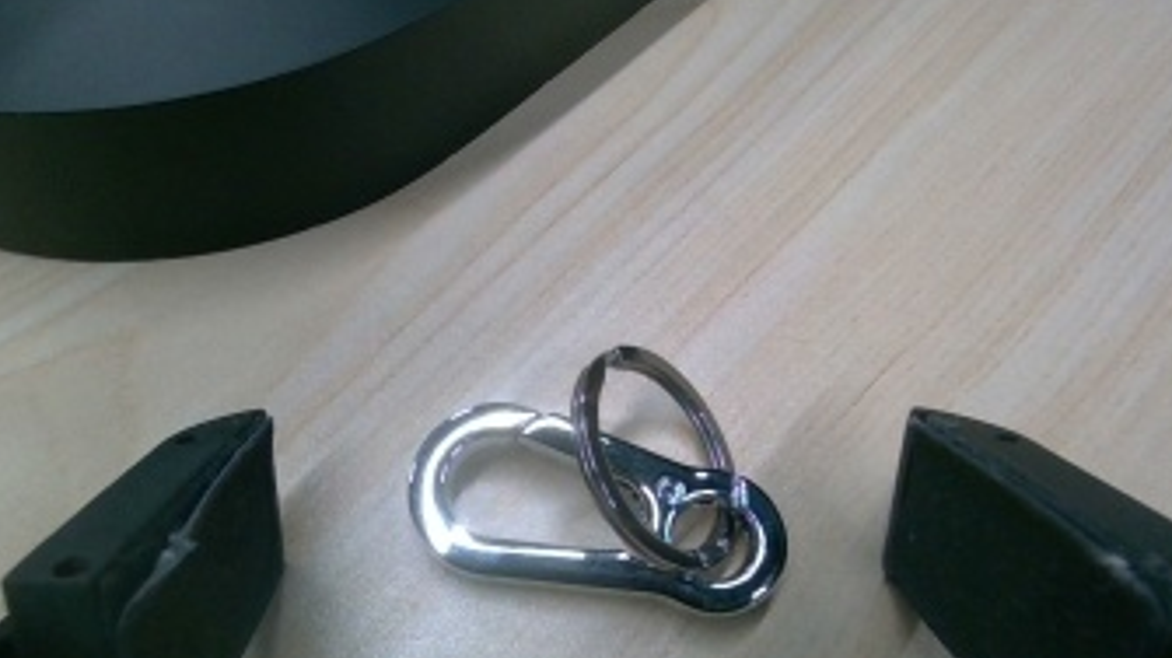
In image terms, the vertical direction the clip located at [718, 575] must move to reach the dark oval tray located at [92, 120] is up.
Which way the dark oval tray located at [92, 120] moves to reach the clip, left or right in the image: right.
